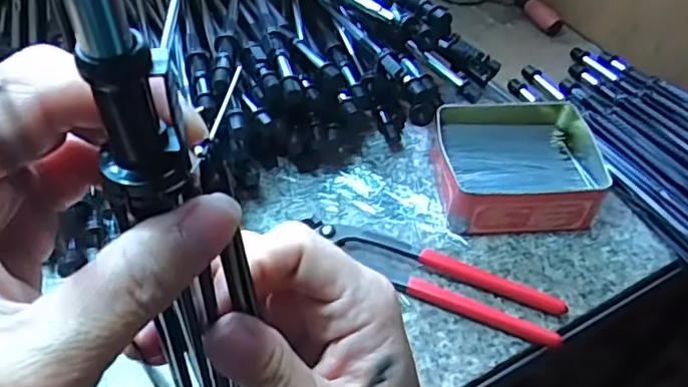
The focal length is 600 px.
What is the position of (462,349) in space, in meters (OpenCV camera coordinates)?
(0.080, 0.105, 0.406)

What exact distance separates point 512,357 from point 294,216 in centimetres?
19.3

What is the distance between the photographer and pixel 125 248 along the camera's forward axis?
134 millimetres

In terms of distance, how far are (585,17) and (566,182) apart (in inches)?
12.48

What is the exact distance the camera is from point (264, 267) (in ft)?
0.637

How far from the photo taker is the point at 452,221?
1.524 ft

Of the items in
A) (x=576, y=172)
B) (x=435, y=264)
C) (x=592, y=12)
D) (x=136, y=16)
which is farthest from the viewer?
(x=592, y=12)

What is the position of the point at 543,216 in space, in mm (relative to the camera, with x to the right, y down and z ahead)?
(152, 17, 461)

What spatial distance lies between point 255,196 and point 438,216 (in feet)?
0.486

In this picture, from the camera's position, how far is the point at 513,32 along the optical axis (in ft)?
2.329

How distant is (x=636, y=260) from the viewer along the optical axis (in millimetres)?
459

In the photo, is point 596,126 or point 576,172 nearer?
point 576,172

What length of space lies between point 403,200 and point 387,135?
0.060 metres

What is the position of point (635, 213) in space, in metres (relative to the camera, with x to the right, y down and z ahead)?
(0.237, 0.016, 0.490)

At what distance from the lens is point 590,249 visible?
0.465m

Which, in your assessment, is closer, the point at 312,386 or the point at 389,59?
the point at 312,386

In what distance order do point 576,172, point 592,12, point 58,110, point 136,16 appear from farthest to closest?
point 592,12, point 136,16, point 576,172, point 58,110

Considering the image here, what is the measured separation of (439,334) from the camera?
1.353 feet

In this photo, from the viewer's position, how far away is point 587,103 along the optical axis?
59.8 cm

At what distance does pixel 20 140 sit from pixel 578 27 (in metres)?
0.724

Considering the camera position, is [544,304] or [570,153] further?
[570,153]

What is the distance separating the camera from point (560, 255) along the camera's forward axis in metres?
0.460

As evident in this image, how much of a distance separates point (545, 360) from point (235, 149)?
78.5 cm
